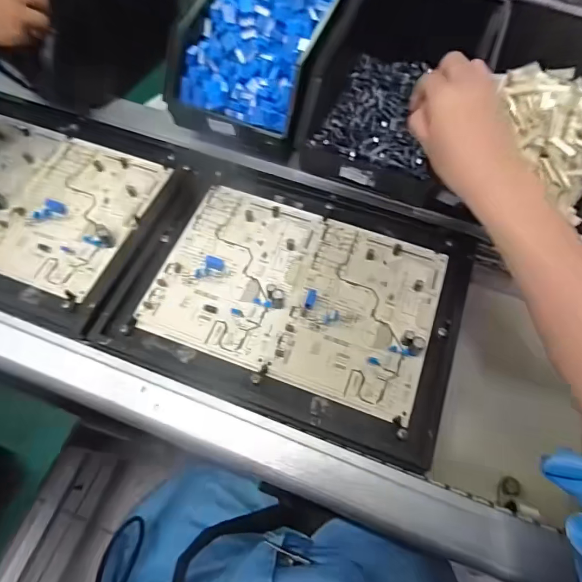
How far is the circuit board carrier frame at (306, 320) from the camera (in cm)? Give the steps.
Endpoints: (133, 254), (449, 373)
Physical size ≈ 35.4 cm
Size in the image = sqrt((449 - 133)^2 + (373 - 254)^2) = 338 px
Focal length ≈ 390 px
Depth = focal length * physical size / size in the image = 390 * 35.4 / 338 = 40.8 cm
